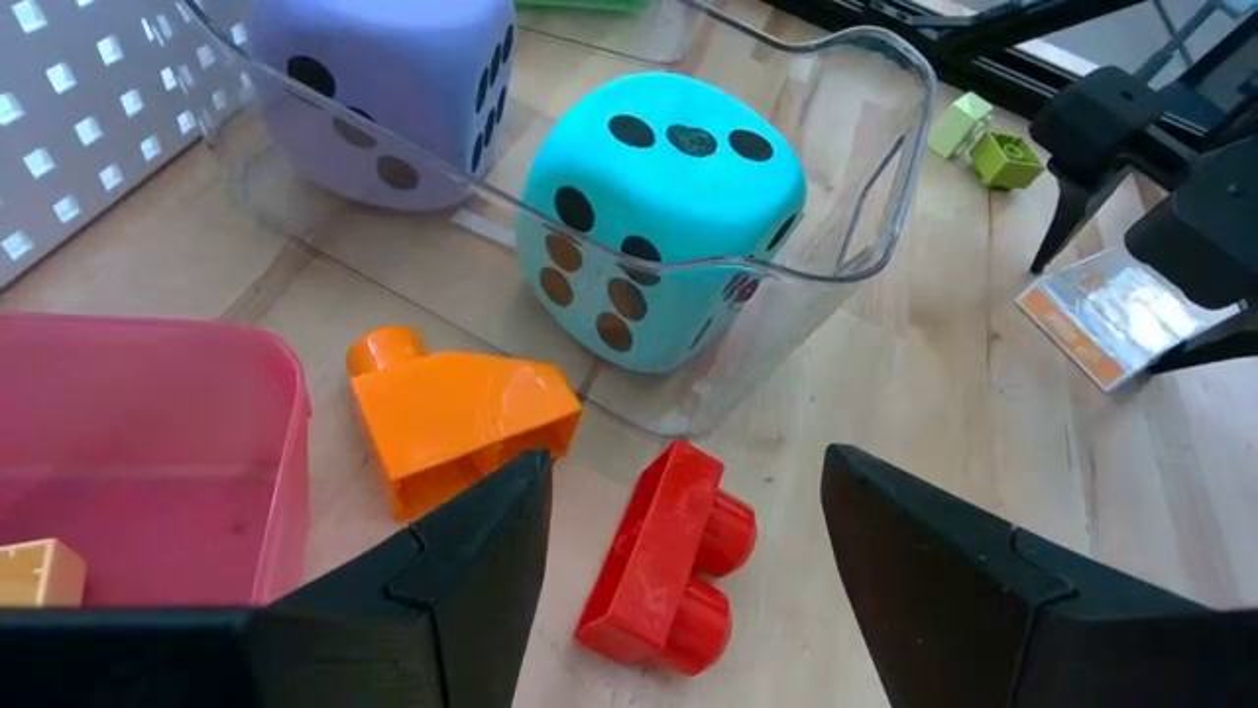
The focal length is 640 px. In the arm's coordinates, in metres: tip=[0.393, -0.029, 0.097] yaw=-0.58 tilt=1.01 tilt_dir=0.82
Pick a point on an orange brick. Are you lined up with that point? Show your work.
Orange brick: pixel (457, 417)
Where the gripper would land if lowered straight down: (584, 614)
Gap right in the picture ≈ -0.044 m
Gap up in the picture ≈ 0.052 m
Picture right, in the arm's axes = (cos(yaw), sin(yaw)) = (cos(-0.58), sin(-0.58)) = (0.836, -0.548)
Picture up, in the arm's axes = (-sin(yaw), cos(yaw)) = (0.548, 0.836)
Move = gap right × picture right + gap up × picture up = -0.044 × (0.836, -0.548) + 0.052 × (0.548, 0.836) = (-0.008, 0.068) m
Target = tip + move = (0.393, -0.029) + (-0.008, 0.068) = (0.385, 0.039) m
Distance to move = √((-0.008)² + 0.068²) = 0.068 m
Lined up (within 0.02 m)? 0.068 ≥ 0.02, so no
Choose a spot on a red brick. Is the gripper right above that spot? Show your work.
Red brick: pixel (669, 561)
Where the gripper would land if lowered straight down: (584, 614)
Gap right in the picture ≈ 0.021 m
Gap up in the picture ≈ 0.013 m
Picture right, in the arm's axes = (cos(yaw), sin(yaw)) = (cos(-0.58), sin(-0.58)) = (0.836, -0.548)
Picture up, in the arm's axes = (-sin(yaw), cos(yaw)) = (0.548, 0.836)
Move = gap right × picture right + gap up × picture up = 0.021 × (0.836, -0.548) + 0.013 × (0.548, 0.836) = (0.025, -0.001) m
Target = tip + move = (0.393, -0.029) + (0.025, -0.001) = (0.418, -0.030) m
Distance to move = √(0.025² + (-0.001)²) = 0.025 m
Lined up (within 0.02 m)? 0.025 ≥ 0.02, so no
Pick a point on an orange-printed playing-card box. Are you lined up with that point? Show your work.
Orange-printed playing-card box: pixel (1111, 315)
Where the gripper would land if lowered straight down: (584, 614)
Gap right in the picture ≈ 0.278 m
Gap up in the picture ≈ 0.170 m
Picture right, in the arm's axes = (cos(yaw), sin(yaw)) = (cos(-0.58), sin(-0.58)) = (0.836, -0.548)
Picture up, in the arm's axes = (-sin(yaw), cos(yaw)) = (0.548, 0.836)
Move = gap right × picture right + gap up × picture up = 0.278 × (0.836, -0.548) + 0.170 × (0.548, 0.836) = (0.326, -0.010) m
Target = tip + move = (0.393, -0.029) + (0.326, -0.010) = (0.719, -0.039) m
Distance to move = √(0.326² + (-0.010)²) = 0.326 m
Lined up (within 0.02 m)? 0.326 ≥ 0.02, so no
